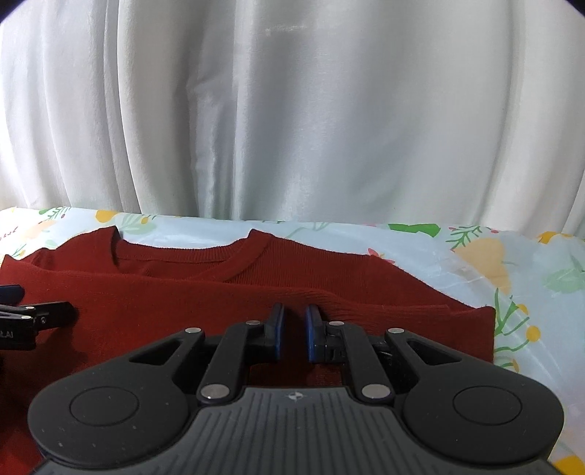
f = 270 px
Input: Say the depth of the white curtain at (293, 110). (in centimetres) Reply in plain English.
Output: The depth of the white curtain at (293, 110) is 27.3 cm.
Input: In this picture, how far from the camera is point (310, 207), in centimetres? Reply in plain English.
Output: From the lens, point (310, 207) is about 34.1 cm away.
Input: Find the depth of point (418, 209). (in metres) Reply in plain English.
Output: Along the camera's viewing axis, point (418, 209) is 0.318 m out.
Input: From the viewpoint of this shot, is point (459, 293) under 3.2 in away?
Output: no
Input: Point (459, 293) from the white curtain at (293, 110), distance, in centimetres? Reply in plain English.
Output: The actual distance between point (459, 293) and the white curtain at (293, 110) is close to 24.5 cm.
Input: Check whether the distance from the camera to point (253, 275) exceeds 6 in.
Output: yes
